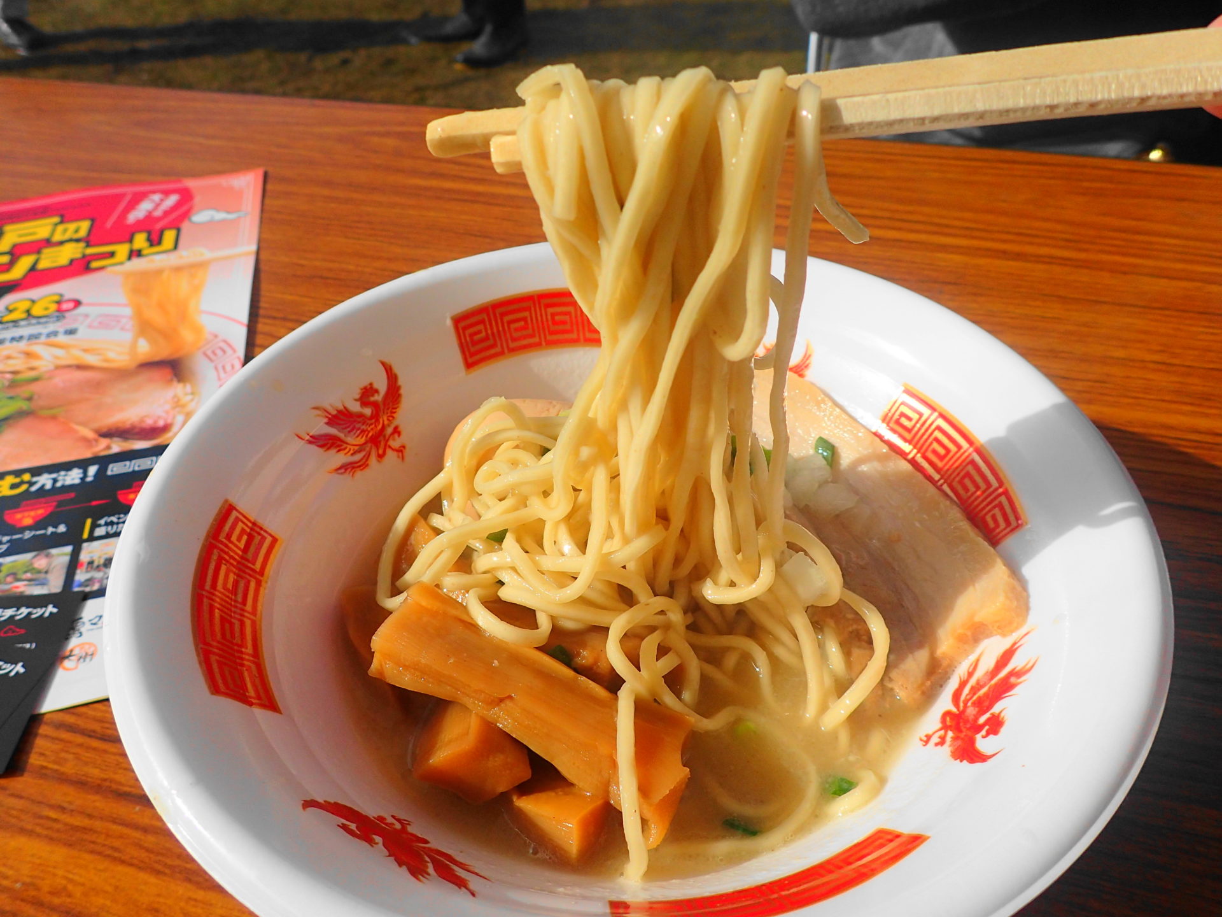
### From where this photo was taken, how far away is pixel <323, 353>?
17.7 cm, roughly.

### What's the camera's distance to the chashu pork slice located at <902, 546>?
Close to 18.0 cm.

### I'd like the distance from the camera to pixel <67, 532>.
Roughly 19.6 cm from the viewpoint.

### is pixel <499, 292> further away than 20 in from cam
No

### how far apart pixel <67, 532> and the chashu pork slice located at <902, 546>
Close to 15.3 cm.

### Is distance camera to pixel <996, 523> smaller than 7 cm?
No

